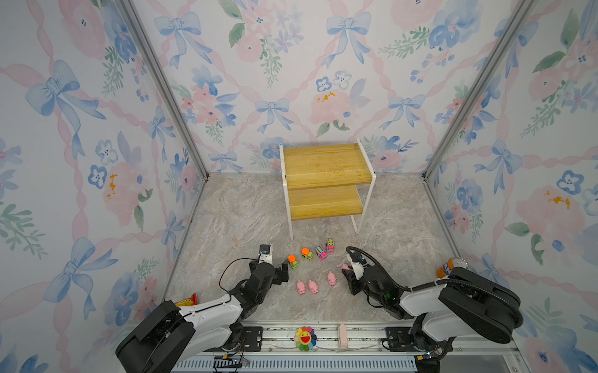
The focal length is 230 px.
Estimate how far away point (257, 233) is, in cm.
100.4
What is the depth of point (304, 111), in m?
0.996
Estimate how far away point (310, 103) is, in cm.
96.8
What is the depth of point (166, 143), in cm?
92.5
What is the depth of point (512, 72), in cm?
76.5
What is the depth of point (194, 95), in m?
0.931
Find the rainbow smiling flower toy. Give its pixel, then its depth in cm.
(305, 338), 75.1 cm
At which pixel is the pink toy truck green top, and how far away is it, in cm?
(330, 247), 93.3 cm
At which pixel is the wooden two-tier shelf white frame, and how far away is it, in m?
(317, 177), 0.761 m
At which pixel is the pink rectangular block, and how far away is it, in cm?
(344, 343), 73.2 cm
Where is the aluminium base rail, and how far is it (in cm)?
(381, 348), 73.6 cm
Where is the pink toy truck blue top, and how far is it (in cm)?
(319, 250), 92.2 cm
